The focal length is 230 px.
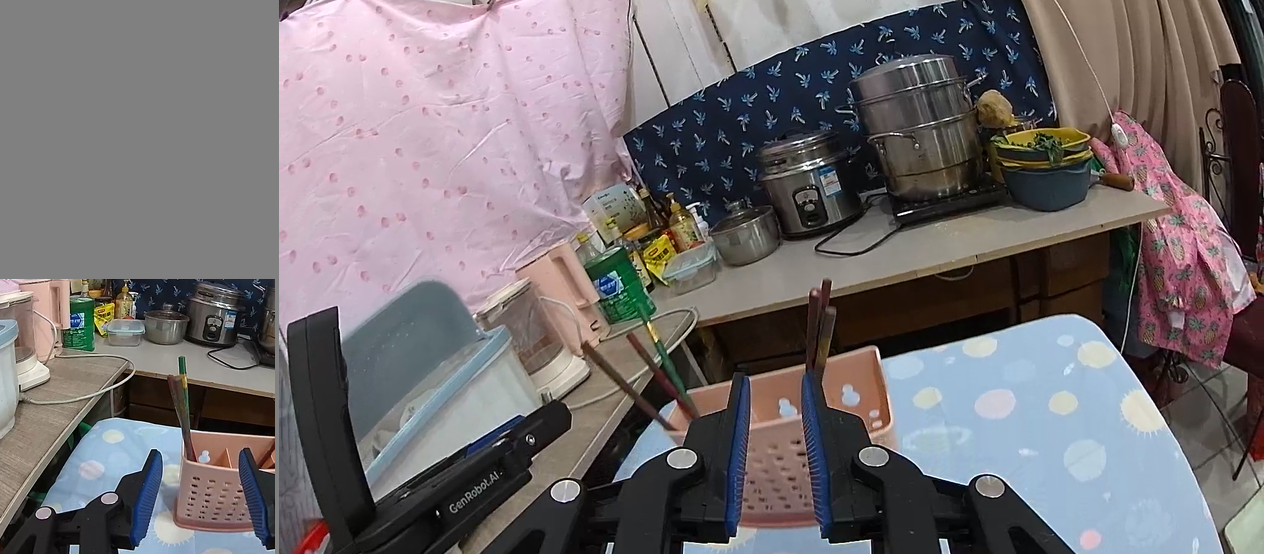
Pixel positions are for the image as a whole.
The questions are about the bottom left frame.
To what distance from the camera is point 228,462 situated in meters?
0.29

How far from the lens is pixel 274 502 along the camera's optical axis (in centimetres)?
6.8

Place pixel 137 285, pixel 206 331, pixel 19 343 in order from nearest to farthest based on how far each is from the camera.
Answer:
pixel 19 343, pixel 206 331, pixel 137 285

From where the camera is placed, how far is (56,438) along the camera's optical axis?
1.311 ft

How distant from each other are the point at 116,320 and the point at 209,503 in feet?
2.74

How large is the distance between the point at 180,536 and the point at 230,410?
1.880ft

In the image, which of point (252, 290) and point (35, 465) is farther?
point (252, 290)

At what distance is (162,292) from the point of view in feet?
3.61

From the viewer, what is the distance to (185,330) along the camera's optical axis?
89.5 cm

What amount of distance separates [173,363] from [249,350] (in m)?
0.43

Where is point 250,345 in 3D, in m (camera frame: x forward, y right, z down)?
(0.976, 0.536, -0.341)

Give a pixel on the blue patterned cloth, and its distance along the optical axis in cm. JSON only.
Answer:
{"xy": [109, 469], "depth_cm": 42.3}

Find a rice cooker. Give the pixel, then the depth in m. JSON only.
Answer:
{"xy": [214, 319], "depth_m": 0.814}

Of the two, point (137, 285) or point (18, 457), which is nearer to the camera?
point (18, 457)

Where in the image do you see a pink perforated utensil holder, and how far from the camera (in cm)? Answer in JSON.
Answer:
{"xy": [218, 480], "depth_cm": 24.9}

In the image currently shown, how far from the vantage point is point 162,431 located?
0.52 m

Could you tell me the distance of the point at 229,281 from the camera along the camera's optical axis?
926 millimetres

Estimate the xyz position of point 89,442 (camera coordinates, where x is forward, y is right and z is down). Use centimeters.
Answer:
(48.4, -10.4, 5.5)

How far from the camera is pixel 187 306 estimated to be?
34.79 inches

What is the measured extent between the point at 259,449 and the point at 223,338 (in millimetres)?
704
